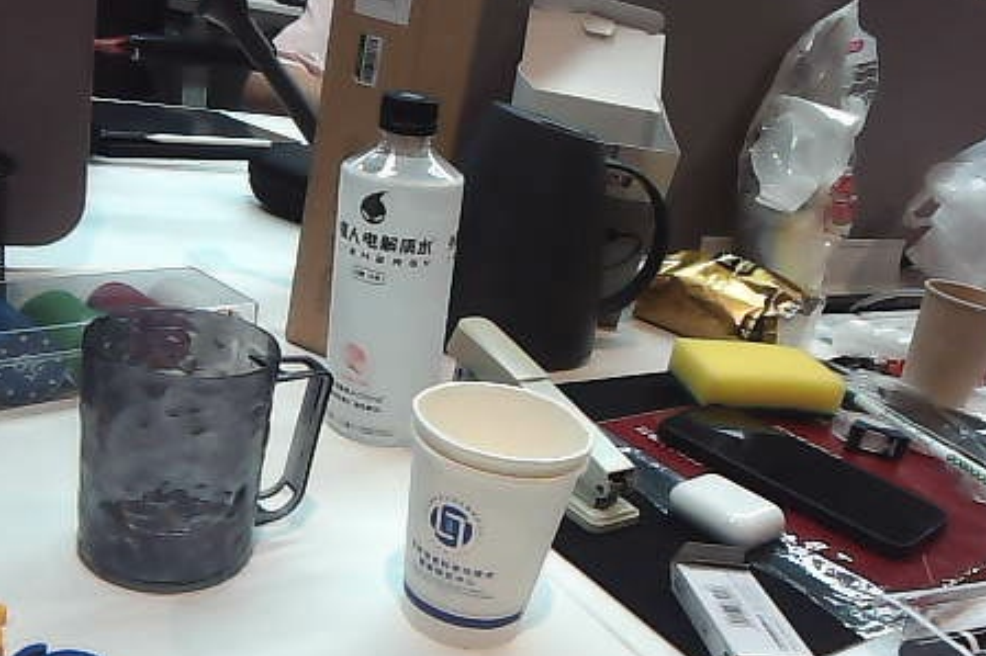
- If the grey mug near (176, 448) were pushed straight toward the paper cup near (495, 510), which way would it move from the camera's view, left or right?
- Right
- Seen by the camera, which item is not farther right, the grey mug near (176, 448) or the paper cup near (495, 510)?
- The grey mug
